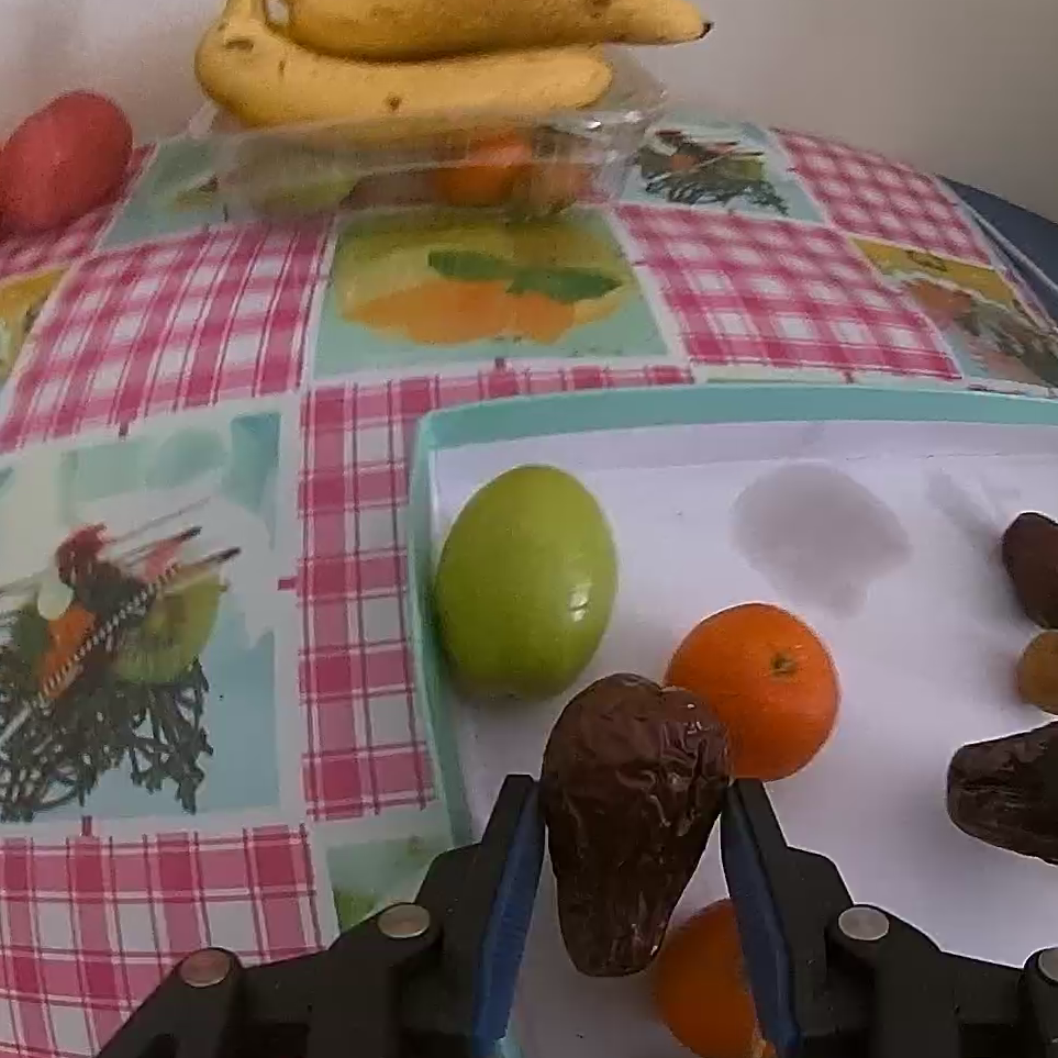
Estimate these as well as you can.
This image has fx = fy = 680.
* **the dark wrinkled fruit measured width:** 2.9 centimeters
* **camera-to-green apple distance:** 13.0 centimeters
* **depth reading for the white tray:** 21.1 centimeters
